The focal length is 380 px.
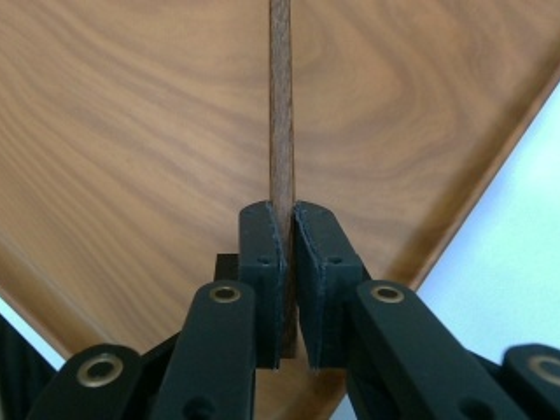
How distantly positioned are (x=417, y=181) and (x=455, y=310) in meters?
0.04

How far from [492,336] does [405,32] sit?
0.12 metres

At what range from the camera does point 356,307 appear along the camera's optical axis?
0.235 ft

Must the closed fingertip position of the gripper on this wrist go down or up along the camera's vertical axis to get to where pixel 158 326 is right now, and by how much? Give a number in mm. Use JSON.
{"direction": "down", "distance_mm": 32}

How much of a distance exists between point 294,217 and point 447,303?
6.8cm

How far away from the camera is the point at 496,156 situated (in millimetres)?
129

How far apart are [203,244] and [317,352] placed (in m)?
0.06

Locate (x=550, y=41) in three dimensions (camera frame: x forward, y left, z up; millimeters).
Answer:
(150, -101, 63)

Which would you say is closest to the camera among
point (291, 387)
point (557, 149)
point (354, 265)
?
point (354, 265)

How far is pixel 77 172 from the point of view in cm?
13.6

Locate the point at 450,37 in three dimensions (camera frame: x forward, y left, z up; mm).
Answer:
(151, -65, 66)

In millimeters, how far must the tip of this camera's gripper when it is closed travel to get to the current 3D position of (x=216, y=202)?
32

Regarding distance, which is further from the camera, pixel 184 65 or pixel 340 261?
pixel 184 65

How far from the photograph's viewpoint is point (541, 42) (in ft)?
0.49

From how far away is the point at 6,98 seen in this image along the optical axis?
143mm

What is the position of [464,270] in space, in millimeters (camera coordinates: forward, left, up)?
(133, -62, -20)

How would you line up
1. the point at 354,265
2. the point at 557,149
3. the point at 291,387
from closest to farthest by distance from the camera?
the point at 354,265
the point at 291,387
the point at 557,149

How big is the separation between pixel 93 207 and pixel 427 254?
115 millimetres

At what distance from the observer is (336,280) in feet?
0.25

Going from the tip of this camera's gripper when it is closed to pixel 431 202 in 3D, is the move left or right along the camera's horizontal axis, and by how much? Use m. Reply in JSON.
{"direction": "right", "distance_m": 0.052}

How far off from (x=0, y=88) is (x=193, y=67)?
0.259ft

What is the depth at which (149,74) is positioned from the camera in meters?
0.15

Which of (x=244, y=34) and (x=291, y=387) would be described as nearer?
(x=291, y=387)

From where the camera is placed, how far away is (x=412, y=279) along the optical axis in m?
0.12

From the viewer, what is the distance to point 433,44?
15.1 cm

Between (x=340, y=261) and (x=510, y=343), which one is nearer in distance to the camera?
(x=340, y=261)

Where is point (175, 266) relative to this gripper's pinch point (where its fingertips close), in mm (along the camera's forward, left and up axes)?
(16, 36, -13)
